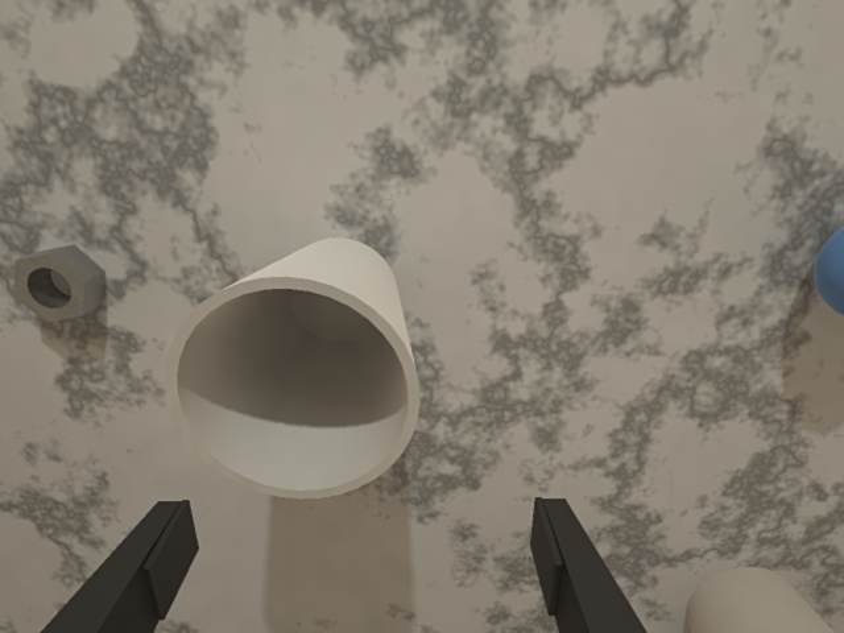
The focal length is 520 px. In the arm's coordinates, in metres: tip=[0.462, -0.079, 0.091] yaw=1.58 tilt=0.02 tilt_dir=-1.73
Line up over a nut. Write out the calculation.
Nut: pixel (45, 290)
Spot straight below the gripper: (382, 401)
Error right in the image ~ -0.137 m
Error up in the image ~ 0.020 m
Image right, in the arm's axes = (cos(yaw), sin(yaw)) = (cos(1.58), sin(1.58)) = (-0.009, 1.000)
Image up, in the arm's axes = (-sin(yaw), cos(yaw)) = (-1.000, -0.009)
Move = error right * image right + error up * image up = -0.137 * (-0.009, 1.000) + 0.020 * (-1.000, -0.009) = (-0.019, -0.137) m
Target = tip + move = (0.462, -0.079) + (-0.019, -0.137) = (0.443, -0.216) m
Length of the move = sqrt((-0.019)**2 + (-0.137)**2) = 0.138 m
Lined up to begin with (within 0.02 m)? 0.138 >= 0.02, so no
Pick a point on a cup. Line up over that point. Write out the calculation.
Cup: pixel (298, 373)
Spot straight below the gripper: (382, 401)
Error right in the image ~ -0.032 m
Error up in the image ~ -0.003 m
Image right, in the arm's axes = (cos(yaw), sin(yaw)) = (cos(1.58), sin(1.58)) = (-0.009, 1.000)
Image up, in the arm's axes = (-sin(yaw), cos(yaw)) = (-1.000, -0.009)
Move = error right * image right + error up * image up = -0.032 * (-0.009, 1.000) + (-0.003) * (-1.000, -0.009) = (0.003, -0.032) m
Target = tip + move = (0.462, -0.079) + (0.003, -0.032) = (0.465, -0.111) m
Length of the move = sqrt(0.003**2 + (-0.032)**2) = 0.032 m
Lined up to begin with (within 0.02 m)? 0.032 >= 0.02, so no
